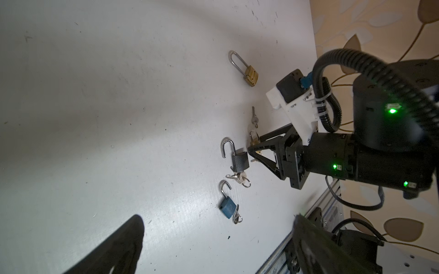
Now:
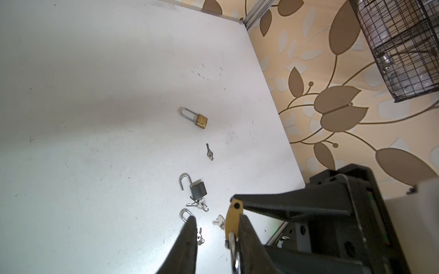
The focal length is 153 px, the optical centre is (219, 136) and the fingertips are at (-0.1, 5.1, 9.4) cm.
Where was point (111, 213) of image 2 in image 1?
[142, 172]
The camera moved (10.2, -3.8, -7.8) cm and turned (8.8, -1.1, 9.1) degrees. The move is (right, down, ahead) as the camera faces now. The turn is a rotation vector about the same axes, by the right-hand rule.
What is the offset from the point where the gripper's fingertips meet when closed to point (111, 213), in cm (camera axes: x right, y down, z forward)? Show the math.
Match in image 1: (142, 172)
Lens distortion: small
Without the rotation = (142, 172) rotated by (-8.8, 1.1, -9.1) degrees = (150, 210)
Disparity in x = 150 − 111 = 39 px
Pixels from centre = 150 − 219 = -69 px
Depth = (focal length × move right − pixels from centre × move ahead) / disparity = (153 × 10.2 − (-69) × (-7.8)) / 39 = (1560.6 − 538.2) / 39 = 1022.4 / 39 = 26.2 cm
Right of the camera ≈ -18.5 cm
Down from the camera ≈ 12.3 cm
From the fingertips = (right, down, depth) − fingertips = (-18.5, 12.3, 26.2) − (-0.1, 5.1, 9.4) = (-18.4, 7.2, 16.8) cm
Between the fingers? no
